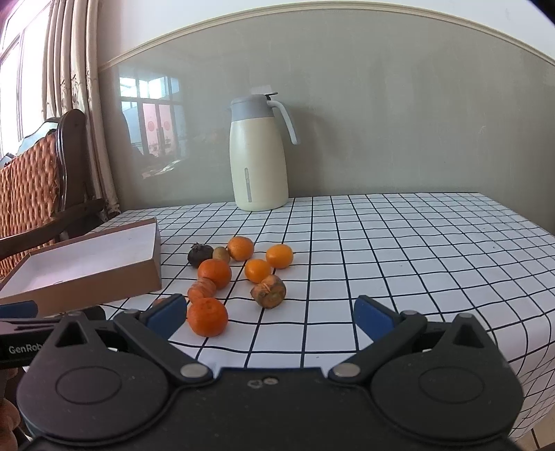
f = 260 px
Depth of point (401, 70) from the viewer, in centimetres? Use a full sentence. Point (401, 70) lies at roughly 53.0 cm from the camera.
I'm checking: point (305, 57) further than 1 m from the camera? no
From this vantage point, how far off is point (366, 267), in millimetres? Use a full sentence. The depth of point (366, 267) is 326 mm.
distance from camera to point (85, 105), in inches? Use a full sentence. The z-distance from the camera to point (85, 105) is 25.1 in.
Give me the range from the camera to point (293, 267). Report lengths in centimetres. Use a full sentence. In this image, the depth of point (293, 267) is roughly 35.0 cm.
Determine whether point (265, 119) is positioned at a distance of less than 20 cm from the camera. no
